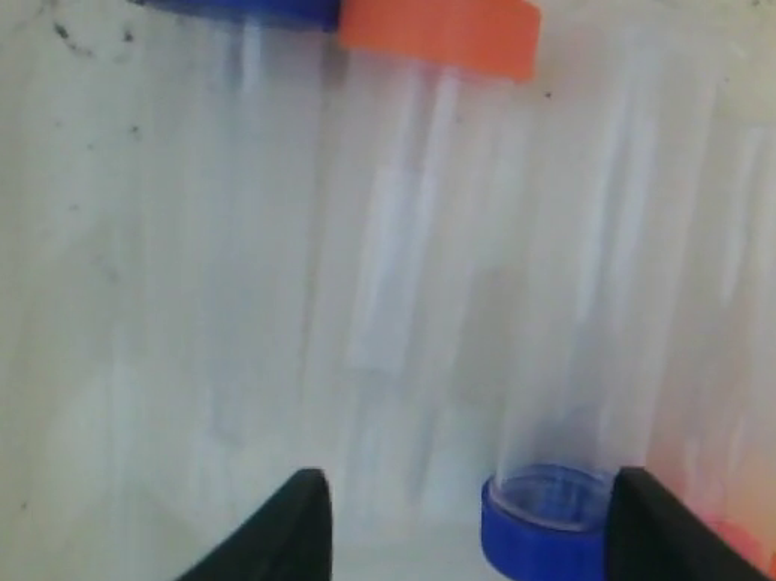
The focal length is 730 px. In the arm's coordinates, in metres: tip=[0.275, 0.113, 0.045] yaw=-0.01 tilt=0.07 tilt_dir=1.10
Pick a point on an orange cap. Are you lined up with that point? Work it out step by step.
Orange cap: at (441, 33)
Going straight down, the gripper lands at: (464, 411)
Error right in the picture ≈ -0.007 m
Error up in the picture ≈ 0.076 m
Picture right, in the arm's axes = (cos(yaw), sin(yaw)) = (cos(-0.01), sin(-0.01)) = (1.000, -0.010)
Picture up, in the arm's axes = (-sin(yaw), cos(yaw)) = (0.010, 1.000)
Move = error right * picture right + error up * picture up = -0.007 * (1.000, -0.010) + 0.076 * (0.010, 1.000) = (-0.006, 0.076) m
Goal = tip + move = (0.275, 0.113) + (-0.006, 0.076) = (0.269, 0.189) m
Distance to move = sqrt((-0.006)^2 + 0.076^2) = 0.076 m
Lined up (within 0.02 m)? 0.076 >= 0.02, so no
